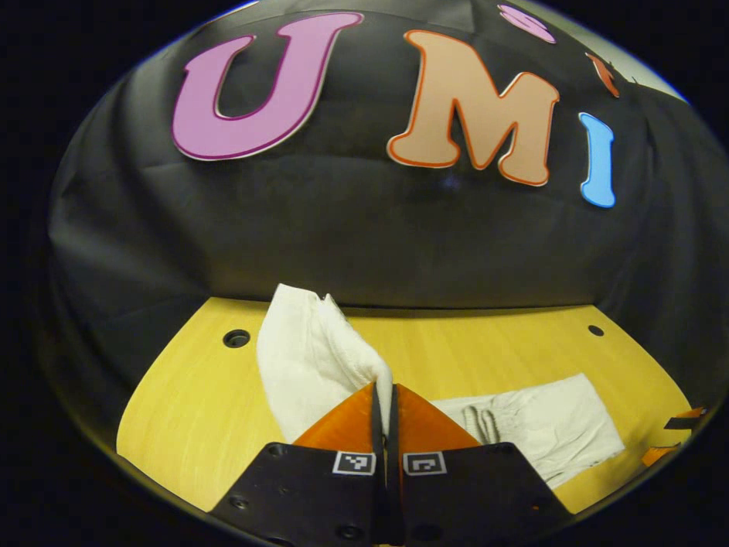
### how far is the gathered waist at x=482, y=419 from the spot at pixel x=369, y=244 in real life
33.9 centimetres

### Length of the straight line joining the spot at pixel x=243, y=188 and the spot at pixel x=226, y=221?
7.3 centimetres

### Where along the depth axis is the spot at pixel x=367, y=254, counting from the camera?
40.9 centimetres

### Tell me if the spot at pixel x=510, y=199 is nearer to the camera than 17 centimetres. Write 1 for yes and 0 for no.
0

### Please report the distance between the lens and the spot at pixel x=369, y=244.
39.8 centimetres

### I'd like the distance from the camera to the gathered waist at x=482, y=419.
23.6 centimetres

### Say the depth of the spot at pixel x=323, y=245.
39.6 centimetres

